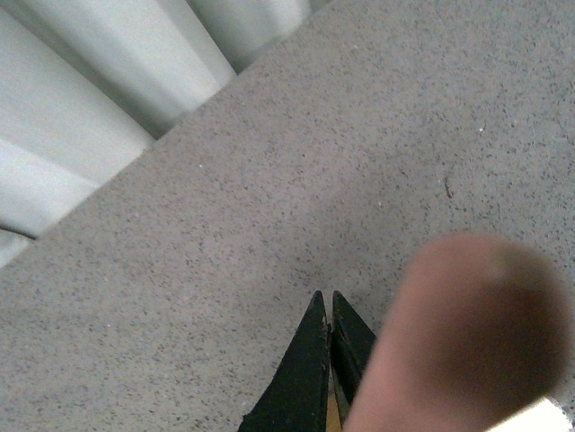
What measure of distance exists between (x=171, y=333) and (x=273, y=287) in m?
0.094

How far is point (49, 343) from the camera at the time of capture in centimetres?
32.3

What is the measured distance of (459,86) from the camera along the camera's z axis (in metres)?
0.279

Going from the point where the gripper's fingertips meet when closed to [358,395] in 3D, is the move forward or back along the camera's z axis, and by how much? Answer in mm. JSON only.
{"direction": "back", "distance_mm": 31}

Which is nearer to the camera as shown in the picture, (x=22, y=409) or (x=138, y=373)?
(x=138, y=373)

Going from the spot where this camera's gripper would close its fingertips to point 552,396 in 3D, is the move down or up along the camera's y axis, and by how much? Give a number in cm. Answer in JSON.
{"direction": "down", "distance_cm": 7.9}

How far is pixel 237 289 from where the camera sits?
28.4 cm

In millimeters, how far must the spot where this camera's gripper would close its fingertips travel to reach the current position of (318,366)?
31

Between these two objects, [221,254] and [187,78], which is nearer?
[221,254]

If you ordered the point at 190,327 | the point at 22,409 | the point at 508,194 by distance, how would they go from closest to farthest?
the point at 508,194
the point at 190,327
the point at 22,409

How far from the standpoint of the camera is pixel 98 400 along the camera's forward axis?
0.952 feet

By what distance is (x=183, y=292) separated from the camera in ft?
0.974

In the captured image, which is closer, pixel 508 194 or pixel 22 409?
pixel 508 194

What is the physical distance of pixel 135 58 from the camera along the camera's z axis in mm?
313

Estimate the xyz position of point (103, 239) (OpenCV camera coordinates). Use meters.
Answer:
(-0.176, 0.019, 0.340)

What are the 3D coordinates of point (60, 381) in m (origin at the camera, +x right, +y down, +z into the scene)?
(-0.197, 0.139, 0.307)

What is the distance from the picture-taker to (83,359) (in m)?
0.306

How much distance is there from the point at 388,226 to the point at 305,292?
7.8 cm

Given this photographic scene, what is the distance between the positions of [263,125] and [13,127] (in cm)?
19.7

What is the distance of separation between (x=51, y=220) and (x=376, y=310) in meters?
0.341

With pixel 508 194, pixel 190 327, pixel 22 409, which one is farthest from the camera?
pixel 22 409

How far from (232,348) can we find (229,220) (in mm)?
103

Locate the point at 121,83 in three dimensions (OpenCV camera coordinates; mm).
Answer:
(-158, -130, 338)

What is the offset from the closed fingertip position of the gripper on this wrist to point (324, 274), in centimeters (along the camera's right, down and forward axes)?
(1.9, 1.7, 16.6)

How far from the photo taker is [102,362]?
300 mm

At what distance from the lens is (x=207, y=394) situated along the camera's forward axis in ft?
0.868
